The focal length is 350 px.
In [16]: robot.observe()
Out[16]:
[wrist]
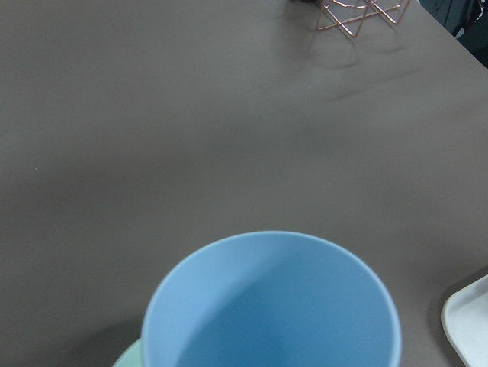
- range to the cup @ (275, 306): 0.157 m
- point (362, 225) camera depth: 0.399 m
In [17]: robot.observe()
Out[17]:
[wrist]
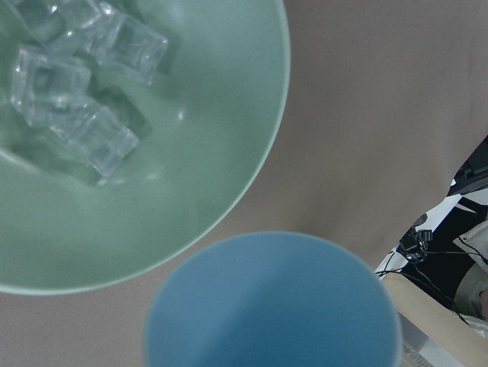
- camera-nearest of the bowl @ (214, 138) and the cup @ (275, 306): the cup
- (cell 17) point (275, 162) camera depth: 0.266 m
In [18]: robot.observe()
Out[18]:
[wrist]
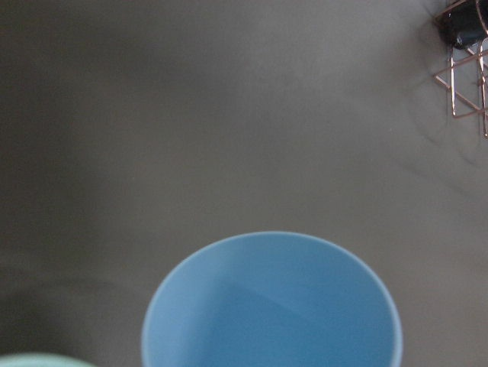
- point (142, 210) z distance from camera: 0.233 m
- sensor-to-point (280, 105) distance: 0.309 m
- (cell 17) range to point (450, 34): 0.326 m
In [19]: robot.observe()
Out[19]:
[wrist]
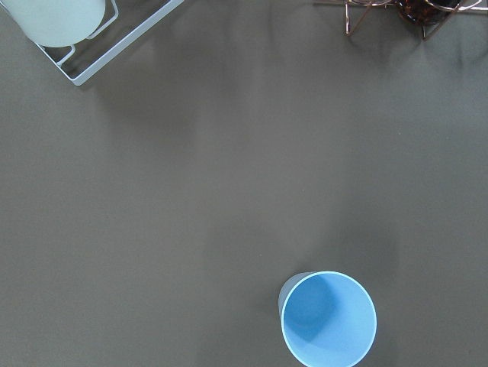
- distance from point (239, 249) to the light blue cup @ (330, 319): 0.110 m
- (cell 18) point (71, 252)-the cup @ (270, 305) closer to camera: the cup @ (270, 305)
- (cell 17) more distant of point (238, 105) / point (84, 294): point (84, 294)
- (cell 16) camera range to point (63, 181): 0.400 m
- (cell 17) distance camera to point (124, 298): 0.241 m
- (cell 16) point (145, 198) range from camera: 0.397 m
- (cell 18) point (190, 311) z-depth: 0.147 m
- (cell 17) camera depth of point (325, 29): 0.223 m
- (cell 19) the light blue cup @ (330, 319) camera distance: 0.342 m
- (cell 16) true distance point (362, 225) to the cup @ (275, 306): 0.270 m
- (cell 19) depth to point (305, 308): 0.356 m
